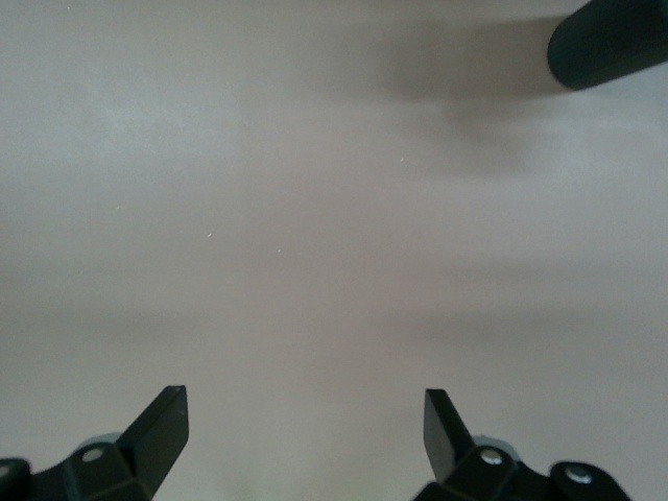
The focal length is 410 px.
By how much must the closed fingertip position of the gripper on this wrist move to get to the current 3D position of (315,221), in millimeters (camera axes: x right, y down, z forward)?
(-18, -102, 395)

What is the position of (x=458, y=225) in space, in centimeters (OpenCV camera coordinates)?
(16.9, -3.6, 56.0)

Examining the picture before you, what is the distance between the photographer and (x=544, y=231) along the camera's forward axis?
0.562 metres

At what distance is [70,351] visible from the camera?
59.2 cm

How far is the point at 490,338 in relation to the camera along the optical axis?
58.9 centimetres

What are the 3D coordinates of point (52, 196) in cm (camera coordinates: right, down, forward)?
(-39.1, -7.6, 55.1)

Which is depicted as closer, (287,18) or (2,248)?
(287,18)

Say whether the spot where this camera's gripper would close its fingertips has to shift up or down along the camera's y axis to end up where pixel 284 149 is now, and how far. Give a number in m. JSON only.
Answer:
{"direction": "up", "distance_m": 0.197}

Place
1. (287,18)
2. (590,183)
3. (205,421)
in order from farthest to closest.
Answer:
(205,421), (590,183), (287,18)

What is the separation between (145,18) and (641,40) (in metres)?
0.554

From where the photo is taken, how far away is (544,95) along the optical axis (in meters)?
0.530

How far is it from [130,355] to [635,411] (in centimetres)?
76.5

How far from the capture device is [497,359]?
1.953 ft

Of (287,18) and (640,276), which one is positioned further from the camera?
(640,276)

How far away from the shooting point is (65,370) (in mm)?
598

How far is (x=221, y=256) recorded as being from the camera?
56.7 cm

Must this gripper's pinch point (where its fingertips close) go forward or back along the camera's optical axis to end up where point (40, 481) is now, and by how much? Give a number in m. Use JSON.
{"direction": "back", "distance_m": 0.060}

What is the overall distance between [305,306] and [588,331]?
16.37 inches

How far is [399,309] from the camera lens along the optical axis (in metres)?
0.581

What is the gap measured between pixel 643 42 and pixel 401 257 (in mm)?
342

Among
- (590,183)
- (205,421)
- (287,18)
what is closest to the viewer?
(287,18)

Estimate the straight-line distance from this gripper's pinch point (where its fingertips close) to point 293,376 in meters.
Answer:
0.456

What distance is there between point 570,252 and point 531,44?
285 millimetres

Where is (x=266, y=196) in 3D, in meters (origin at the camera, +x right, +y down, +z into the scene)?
(-0.095, -0.076, 0.552)

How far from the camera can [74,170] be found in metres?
0.545

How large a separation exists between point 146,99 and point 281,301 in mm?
325
